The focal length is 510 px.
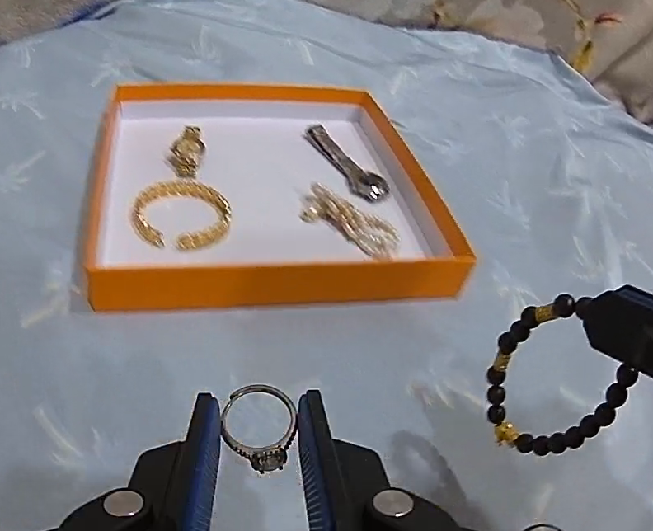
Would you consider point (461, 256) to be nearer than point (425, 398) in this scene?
No

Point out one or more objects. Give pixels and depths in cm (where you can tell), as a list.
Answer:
- small stone setting [268,460]: 12.5 cm
- white floor [272,226]: 30.9 cm
- silver watch [345,162]: 36.5 cm
- pearly strand [352,223]
- gold chain bangle [180,218]
- gold watch [187,148]: 33.2 cm

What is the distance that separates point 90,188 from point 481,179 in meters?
0.301

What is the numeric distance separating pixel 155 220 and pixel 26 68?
23.8cm

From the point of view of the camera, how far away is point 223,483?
0.185 metres

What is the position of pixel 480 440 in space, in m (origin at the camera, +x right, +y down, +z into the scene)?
(0.075, 0.082, 0.224)

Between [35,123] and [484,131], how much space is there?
0.383 metres

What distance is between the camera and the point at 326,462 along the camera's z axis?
0.092m

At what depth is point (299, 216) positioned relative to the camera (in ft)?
1.051

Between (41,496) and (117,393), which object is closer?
(41,496)

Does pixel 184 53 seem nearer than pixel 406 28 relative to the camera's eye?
Yes

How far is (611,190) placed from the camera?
0.469 metres

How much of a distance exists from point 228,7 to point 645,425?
488mm

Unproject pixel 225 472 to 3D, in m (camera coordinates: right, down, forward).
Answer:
(-0.039, 0.083, 0.188)

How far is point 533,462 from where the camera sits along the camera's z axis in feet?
0.716

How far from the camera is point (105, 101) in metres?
0.366

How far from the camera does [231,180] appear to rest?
335mm

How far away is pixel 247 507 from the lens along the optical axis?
0.587 feet
